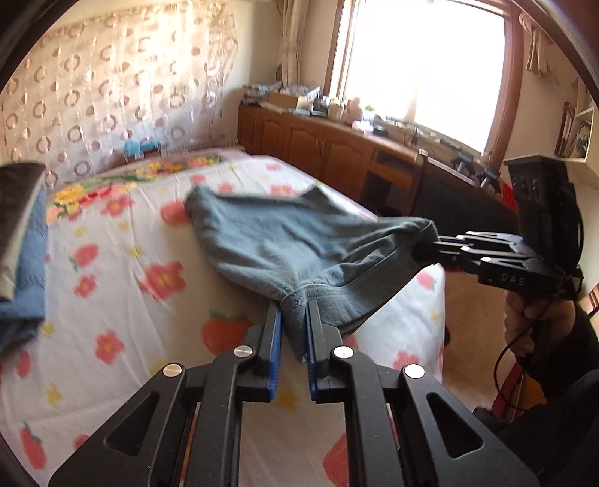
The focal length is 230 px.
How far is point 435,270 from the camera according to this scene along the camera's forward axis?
0.309 meters

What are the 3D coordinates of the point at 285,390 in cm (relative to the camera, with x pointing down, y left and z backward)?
(11.1, 0.7, -16.4)

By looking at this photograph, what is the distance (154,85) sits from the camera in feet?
4.115

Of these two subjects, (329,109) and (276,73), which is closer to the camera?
(329,109)

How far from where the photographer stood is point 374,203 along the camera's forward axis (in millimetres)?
1523

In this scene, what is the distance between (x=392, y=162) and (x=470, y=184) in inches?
29.52

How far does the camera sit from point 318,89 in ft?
5.339

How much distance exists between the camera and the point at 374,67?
4.343ft

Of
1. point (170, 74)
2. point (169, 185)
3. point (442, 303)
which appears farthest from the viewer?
point (170, 74)

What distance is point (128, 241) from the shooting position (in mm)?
258

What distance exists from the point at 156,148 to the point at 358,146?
154.1 centimetres

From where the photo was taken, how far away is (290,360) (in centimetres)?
18.4

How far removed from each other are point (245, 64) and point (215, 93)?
1.405ft

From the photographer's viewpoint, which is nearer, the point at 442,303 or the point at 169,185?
the point at 442,303

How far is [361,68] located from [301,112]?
67.9 cm

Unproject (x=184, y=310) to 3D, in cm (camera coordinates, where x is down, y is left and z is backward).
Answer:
(5.6, 10.7, -20.4)

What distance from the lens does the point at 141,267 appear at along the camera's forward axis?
0.759 ft

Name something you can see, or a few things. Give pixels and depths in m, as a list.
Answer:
- flowered bed sheet (124,300): 0.194 m
